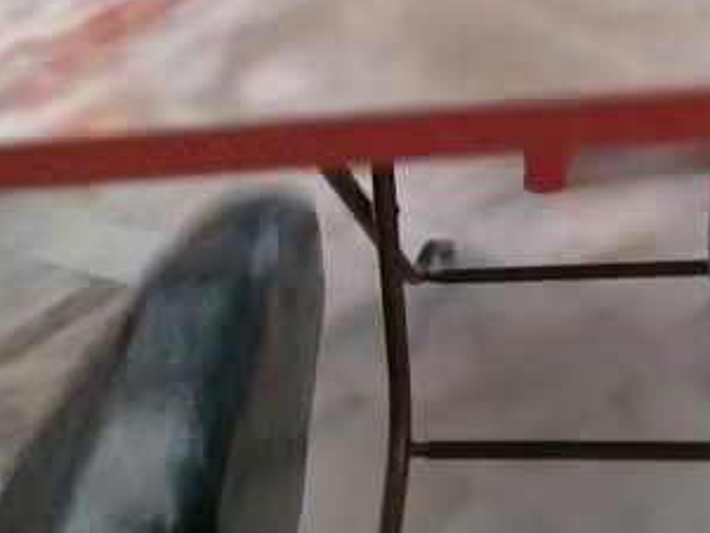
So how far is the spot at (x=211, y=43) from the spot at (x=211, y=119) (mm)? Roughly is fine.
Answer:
47 millimeters
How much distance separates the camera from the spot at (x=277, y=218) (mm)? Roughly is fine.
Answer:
86 millimeters
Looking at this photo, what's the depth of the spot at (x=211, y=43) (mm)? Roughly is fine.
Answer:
308 millimeters
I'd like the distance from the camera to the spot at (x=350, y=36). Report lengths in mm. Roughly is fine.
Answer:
288 millimeters
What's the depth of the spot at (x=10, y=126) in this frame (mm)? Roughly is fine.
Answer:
296 millimeters
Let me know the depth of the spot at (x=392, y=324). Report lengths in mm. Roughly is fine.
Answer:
864 millimeters
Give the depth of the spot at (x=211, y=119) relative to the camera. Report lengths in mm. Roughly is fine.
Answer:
271 millimeters
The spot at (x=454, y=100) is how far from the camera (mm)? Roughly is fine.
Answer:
250 millimeters
